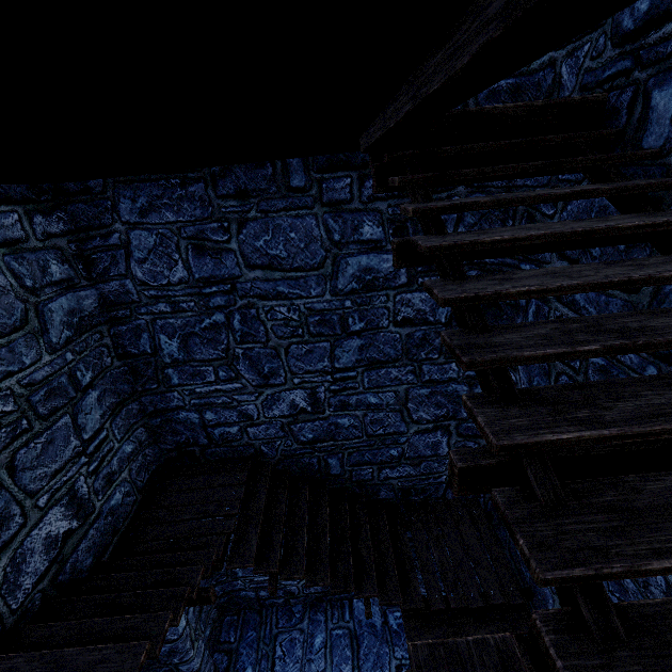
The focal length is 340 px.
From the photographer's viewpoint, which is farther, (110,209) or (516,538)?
(110,209)

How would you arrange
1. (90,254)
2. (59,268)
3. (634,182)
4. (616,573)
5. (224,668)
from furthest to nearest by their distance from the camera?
(224,668), (90,254), (59,268), (634,182), (616,573)

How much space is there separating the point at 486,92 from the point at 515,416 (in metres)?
4.45

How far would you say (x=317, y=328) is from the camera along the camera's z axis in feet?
17.5

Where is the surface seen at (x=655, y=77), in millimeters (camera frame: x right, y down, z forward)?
(2387, -1936, 2550)

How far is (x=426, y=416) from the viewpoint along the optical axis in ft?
20.0

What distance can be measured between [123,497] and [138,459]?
613mm

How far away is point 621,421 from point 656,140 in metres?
2.58

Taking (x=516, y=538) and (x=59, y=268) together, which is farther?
(x=59, y=268)

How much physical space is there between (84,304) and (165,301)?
1.01 m

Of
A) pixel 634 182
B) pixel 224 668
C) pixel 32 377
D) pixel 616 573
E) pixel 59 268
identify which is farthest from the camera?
pixel 224 668

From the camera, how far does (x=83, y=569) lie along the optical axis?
426 cm

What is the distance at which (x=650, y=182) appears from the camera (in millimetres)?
2196

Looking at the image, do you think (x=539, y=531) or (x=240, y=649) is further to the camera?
(x=240, y=649)

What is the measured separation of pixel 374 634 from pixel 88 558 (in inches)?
251

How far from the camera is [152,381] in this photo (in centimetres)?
559

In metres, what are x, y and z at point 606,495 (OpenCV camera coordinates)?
(1.02, 0.60, 1.30)

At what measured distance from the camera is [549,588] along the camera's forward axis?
4.75 m

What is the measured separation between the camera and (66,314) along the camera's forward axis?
4390 millimetres

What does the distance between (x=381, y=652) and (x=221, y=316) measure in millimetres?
7782

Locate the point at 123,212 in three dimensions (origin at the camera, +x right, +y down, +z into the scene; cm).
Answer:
(-285, -166, 456)

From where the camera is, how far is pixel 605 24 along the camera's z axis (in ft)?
9.60

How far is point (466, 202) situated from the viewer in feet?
7.23
